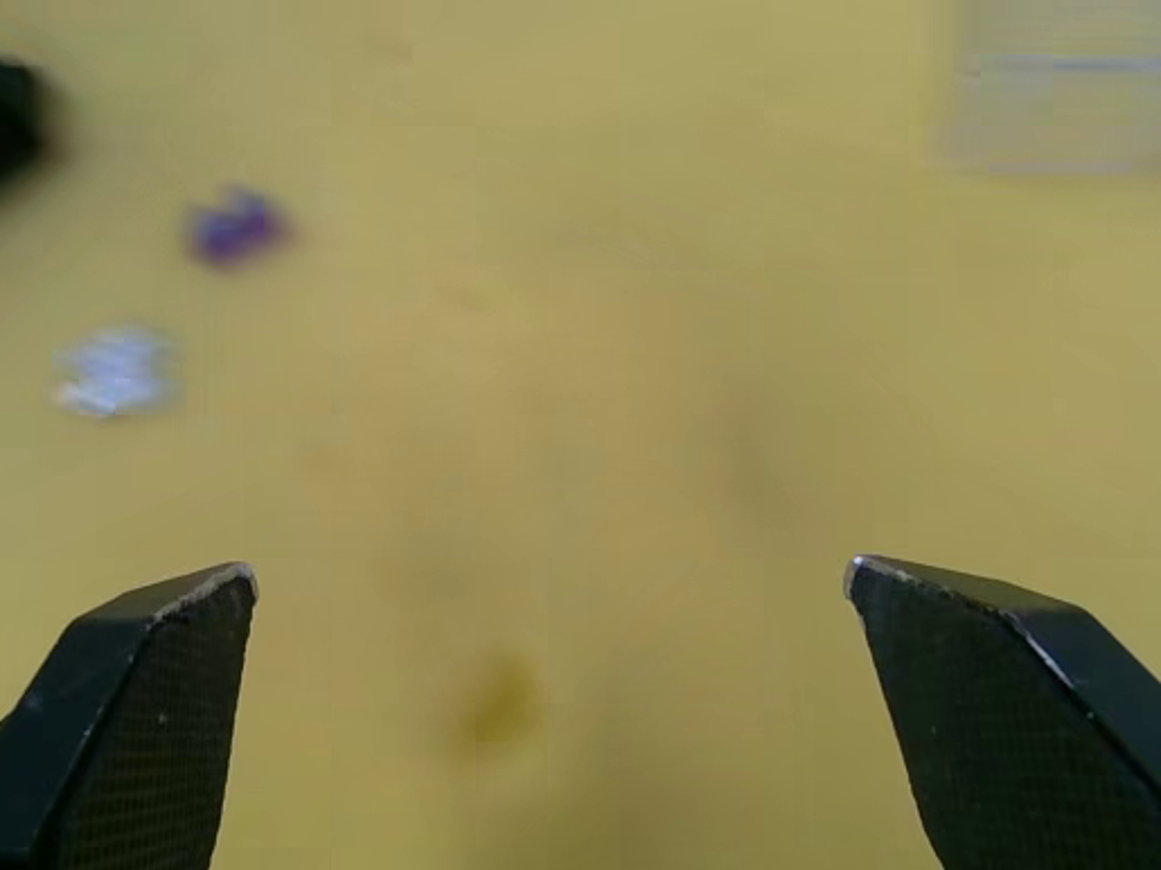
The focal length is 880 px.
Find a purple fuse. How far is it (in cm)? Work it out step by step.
Location: (237, 228)
Edge pixels: (195, 244), (270, 207)
Size in the image = √((270 - 195)² + (244 - 207)²) = 84 px
Real size ≈ 1.8 cm
Depth = focal length × real size / size in the image = 880 × 1.8 / 84 = 18.9 cm
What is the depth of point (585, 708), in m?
0.124
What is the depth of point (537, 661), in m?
0.129
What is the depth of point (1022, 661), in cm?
7.1
